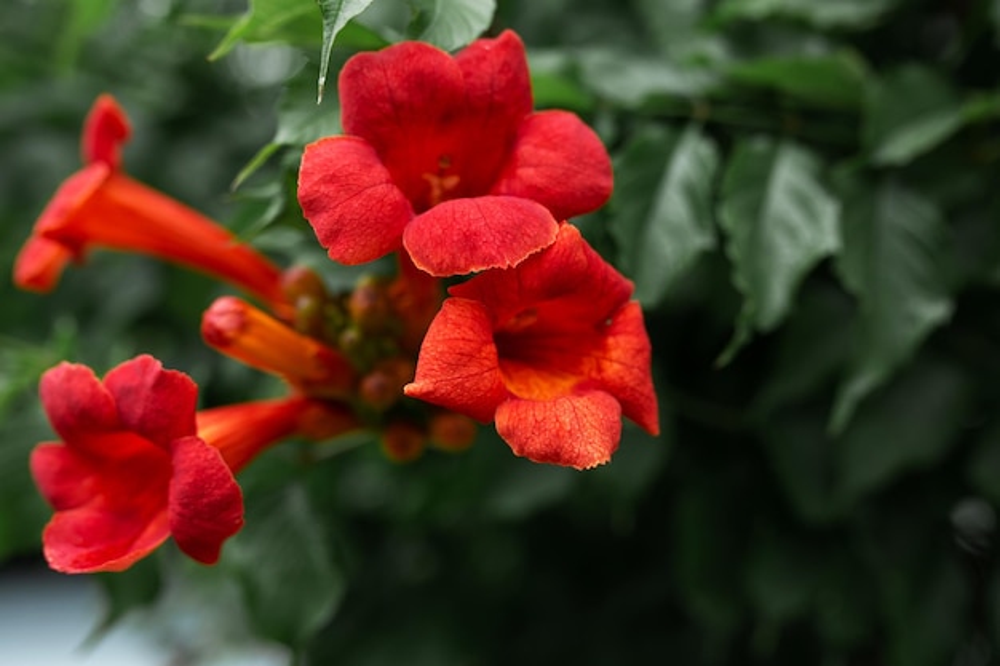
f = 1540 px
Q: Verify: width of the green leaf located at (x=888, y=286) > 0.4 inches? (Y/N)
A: Y.
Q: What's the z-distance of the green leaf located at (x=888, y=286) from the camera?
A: 31.6 centimeters.
